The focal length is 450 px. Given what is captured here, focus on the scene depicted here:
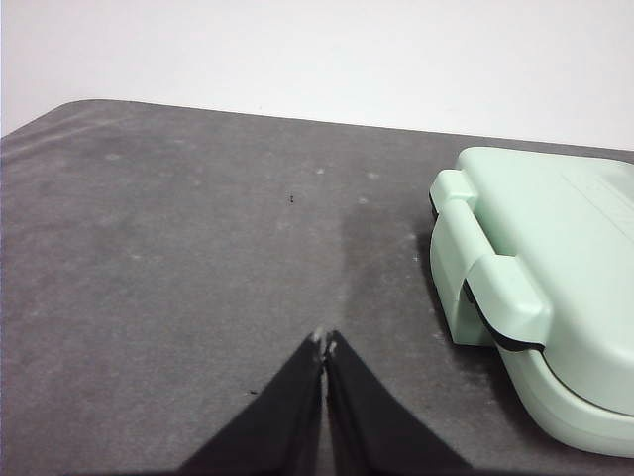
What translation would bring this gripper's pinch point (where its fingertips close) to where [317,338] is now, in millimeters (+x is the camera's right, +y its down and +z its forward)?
(-3, -5, -12)

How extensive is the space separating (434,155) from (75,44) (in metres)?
0.523

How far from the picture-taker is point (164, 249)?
363mm

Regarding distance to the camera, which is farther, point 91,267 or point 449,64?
point 449,64

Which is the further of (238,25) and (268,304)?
(238,25)

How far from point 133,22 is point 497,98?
534mm

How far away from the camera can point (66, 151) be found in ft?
1.657

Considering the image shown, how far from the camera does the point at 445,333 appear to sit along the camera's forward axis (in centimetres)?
31.3

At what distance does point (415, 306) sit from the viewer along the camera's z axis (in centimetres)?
33.4

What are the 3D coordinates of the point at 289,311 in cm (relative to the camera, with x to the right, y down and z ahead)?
(-2.4, 5.1, 31.5)

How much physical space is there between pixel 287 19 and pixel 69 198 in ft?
1.256

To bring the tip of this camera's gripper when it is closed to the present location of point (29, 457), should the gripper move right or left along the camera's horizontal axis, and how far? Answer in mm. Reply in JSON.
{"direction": "left", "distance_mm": 140}

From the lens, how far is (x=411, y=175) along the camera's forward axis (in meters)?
0.549

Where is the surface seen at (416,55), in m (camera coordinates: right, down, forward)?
(0.132, -0.264, 0.650)

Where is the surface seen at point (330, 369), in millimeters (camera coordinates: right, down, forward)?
(1, 29, 101)

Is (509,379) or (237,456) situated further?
(509,379)

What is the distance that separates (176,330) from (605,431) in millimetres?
239

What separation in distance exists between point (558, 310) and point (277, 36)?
0.554 metres

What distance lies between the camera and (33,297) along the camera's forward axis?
30.1 centimetres

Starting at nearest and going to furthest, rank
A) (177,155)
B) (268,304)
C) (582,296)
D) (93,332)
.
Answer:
(582,296), (93,332), (268,304), (177,155)

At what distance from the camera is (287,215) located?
43.1 cm

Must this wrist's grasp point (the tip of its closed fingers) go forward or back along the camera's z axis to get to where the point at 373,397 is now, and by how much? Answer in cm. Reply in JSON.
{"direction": "back", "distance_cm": 3.8}

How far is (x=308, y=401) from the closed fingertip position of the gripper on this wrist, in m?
0.034

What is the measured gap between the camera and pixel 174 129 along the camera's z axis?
603 millimetres

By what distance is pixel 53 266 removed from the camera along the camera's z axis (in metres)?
0.331

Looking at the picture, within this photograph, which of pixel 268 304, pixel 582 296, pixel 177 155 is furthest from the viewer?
pixel 177 155
